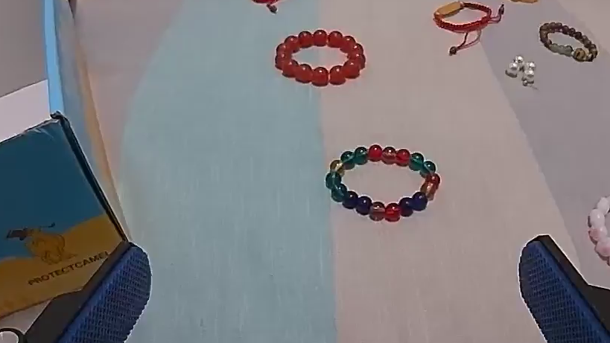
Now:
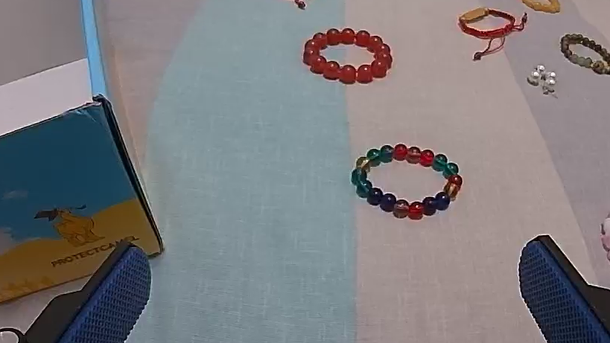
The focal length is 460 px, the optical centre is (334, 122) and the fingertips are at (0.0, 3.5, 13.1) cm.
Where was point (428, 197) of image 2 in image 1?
[405, 197]
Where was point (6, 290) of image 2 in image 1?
out of view
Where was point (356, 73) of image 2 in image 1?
[328, 74]
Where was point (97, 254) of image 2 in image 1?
[73, 270]
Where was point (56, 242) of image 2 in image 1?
[30, 262]
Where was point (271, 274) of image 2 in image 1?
[247, 289]
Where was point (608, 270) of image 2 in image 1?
[596, 263]
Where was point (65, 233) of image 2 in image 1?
[38, 252]
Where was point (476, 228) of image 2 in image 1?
[456, 229]
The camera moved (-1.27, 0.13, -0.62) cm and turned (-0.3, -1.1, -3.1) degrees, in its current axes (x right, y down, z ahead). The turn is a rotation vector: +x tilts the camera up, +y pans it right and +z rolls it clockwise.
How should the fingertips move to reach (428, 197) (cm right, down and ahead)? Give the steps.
Match in image 1: (405, 197)
Lens distortion: too large to triangulate
Depth ~ 28.6 cm
Right of the camera ~ 6.0 cm
Down from the camera ~ 4.7 cm
From the fingertips = (right, down, depth) - fingertips = (6.0, 4.7, 28.6) - (0.0, 3.5, 13.1) = (6.0, 1.2, 15.5) cm
Would the fingertips close on that exact spot? no
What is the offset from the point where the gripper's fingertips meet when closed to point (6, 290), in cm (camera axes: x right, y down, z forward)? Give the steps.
Match in image 1: out of view, so can't triangulate
Depth ~ 20.3 cm
Right of the camera ~ -19.1 cm
Down from the camera ~ 9.8 cm
From the fingertips = (right, down, depth) - fingertips = (-19.1, 9.8, 20.3) - (0.0, 3.5, 13.1) = (-19.1, 6.3, 7.2) cm
Would the fingertips close on that exact spot? no
